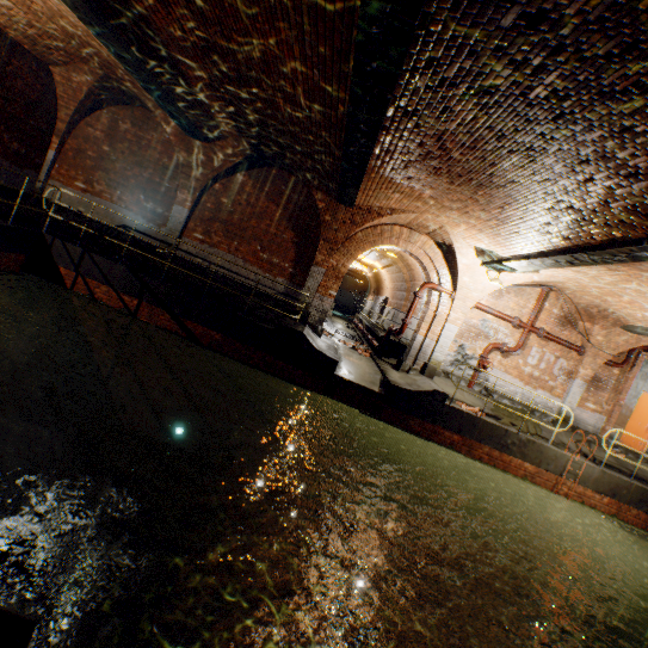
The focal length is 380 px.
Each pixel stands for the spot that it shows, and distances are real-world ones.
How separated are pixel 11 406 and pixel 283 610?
884 cm

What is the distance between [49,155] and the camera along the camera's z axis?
12.6 m

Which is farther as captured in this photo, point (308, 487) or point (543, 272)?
point (308, 487)

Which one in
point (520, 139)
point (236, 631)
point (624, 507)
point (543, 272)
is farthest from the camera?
point (624, 507)

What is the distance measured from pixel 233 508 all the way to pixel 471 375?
28.6 feet

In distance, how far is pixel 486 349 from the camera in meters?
13.2

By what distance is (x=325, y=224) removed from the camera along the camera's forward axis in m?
12.5

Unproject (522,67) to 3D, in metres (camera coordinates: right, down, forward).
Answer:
(2.09, -2.71, 3.81)

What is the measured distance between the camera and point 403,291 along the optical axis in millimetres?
21196

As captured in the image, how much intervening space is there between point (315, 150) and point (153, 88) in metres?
3.87

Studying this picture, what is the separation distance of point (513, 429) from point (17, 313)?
49.1 ft

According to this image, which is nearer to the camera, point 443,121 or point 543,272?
point 443,121

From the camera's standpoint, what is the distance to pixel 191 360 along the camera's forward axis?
11.2 metres

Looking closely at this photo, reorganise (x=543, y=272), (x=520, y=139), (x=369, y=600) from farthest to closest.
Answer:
(x=543, y=272), (x=369, y=600), (x=520, y=139)

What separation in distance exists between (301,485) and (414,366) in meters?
5.32

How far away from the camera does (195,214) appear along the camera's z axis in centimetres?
1295

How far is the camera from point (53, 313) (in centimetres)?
1107

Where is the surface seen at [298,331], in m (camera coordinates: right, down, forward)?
(-0.70, 0.17, 10.98)

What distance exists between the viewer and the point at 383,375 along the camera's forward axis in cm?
1244

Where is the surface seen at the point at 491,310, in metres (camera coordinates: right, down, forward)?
(5.79, -0.49, 13.02)

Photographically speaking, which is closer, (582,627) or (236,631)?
(236,631)

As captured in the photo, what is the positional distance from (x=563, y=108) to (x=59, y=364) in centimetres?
1299

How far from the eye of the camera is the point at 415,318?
15933mm
